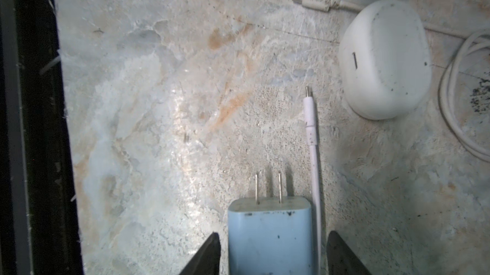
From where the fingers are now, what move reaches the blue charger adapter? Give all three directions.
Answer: left by 0.001 metres; down by 0.001 metres; back by 0.007 metres
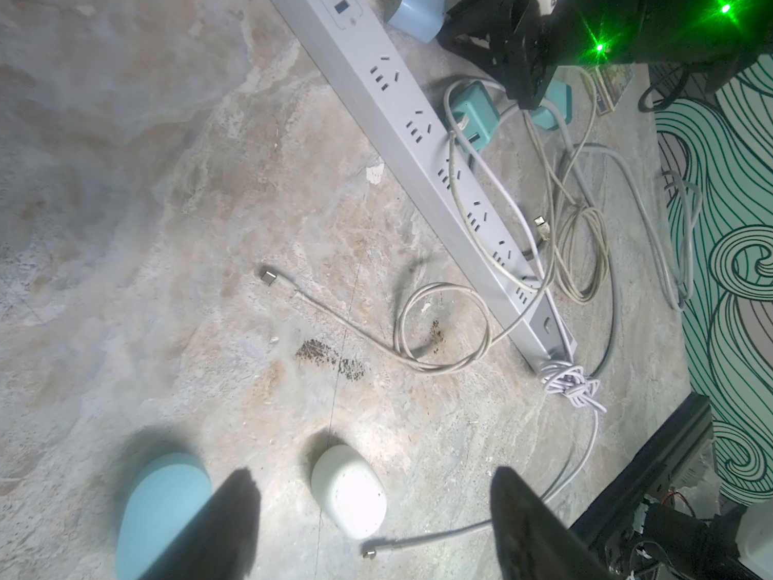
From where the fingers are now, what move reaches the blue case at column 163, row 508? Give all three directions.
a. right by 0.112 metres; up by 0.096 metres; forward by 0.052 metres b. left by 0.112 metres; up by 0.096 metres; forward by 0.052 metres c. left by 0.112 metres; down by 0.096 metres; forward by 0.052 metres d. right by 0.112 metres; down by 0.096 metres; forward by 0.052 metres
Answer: c. left by 0.112 metres; down by 0.096 metres; forward by 0.052 metres
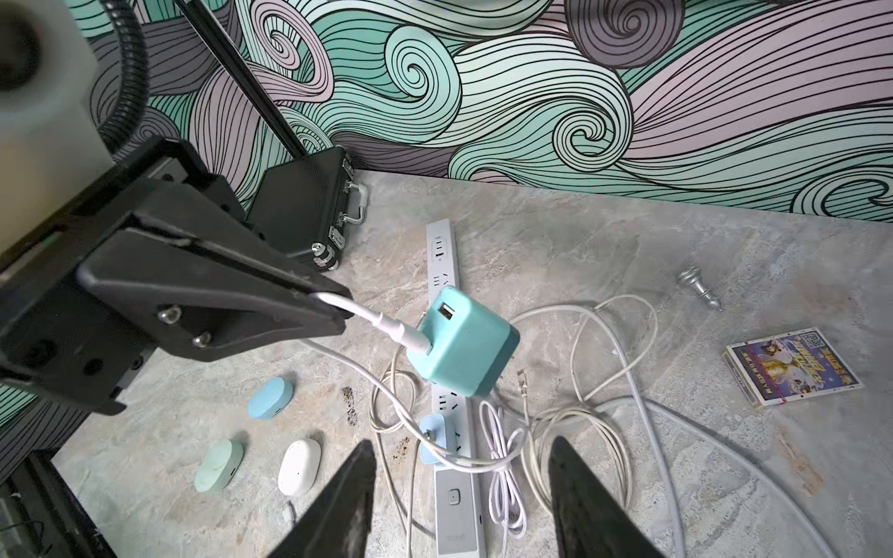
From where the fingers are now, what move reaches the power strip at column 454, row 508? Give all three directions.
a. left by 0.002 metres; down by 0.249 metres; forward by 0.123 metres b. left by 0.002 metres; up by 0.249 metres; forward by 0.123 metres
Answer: a. left by 0.002 metres; down by 0.249 metres; forward by 0.123 metres
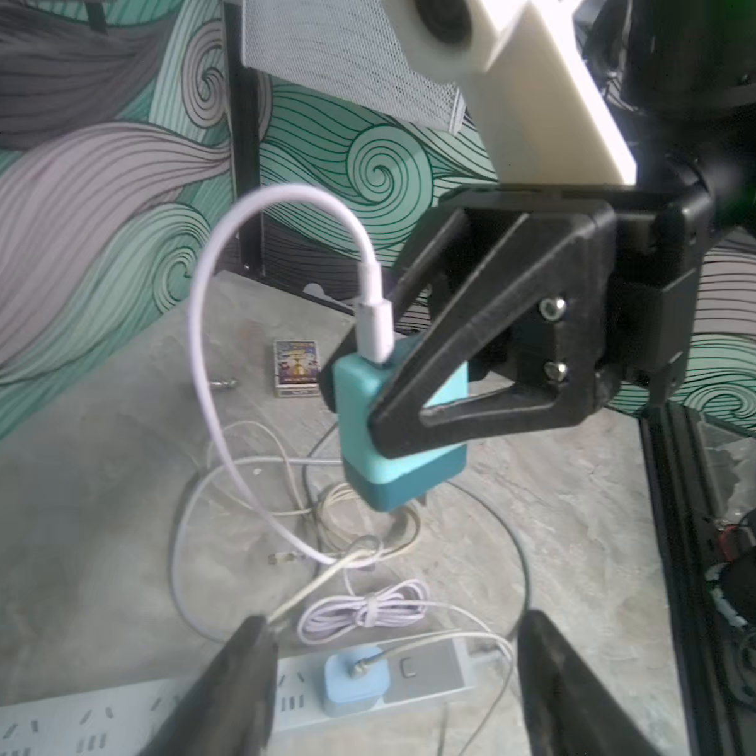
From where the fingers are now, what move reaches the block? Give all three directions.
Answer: right by 0.004 metres; up by 0.010 metres; forward by 0.041 metres
